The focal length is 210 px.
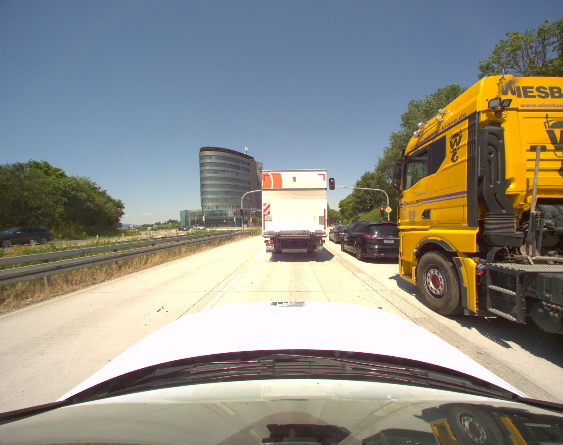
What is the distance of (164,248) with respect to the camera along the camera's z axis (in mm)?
9569

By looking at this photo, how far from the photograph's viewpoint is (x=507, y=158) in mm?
2937

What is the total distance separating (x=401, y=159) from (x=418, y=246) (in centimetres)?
196

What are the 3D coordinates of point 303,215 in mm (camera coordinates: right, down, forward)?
(723, -225, 8381)

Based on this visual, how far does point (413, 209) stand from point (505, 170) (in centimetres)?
148

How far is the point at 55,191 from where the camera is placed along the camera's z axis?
26.4m

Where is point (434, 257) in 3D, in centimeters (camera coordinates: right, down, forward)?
(254, 61, 359)

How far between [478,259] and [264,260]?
698cm

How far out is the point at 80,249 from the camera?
5977mm

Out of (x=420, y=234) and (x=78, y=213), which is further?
(x=78, y=213)

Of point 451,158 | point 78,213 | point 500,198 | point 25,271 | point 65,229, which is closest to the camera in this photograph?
point 500,198

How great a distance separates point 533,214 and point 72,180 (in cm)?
4040

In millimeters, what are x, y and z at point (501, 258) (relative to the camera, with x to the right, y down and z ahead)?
(3189, 535, 3111)

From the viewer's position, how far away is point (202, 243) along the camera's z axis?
585 inches

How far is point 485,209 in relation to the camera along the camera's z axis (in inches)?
114

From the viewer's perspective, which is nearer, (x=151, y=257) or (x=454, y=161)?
(x=454, y=161)

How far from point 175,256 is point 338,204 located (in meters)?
68.6

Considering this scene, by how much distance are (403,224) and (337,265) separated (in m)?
3.32

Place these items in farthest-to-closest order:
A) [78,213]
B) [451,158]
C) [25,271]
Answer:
[78,213] > [25,271] > [451,158]

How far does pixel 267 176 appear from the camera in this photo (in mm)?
8391

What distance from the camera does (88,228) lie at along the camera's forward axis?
34.2 metres

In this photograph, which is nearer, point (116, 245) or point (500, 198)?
point (500, 198)

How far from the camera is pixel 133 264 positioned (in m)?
7.67
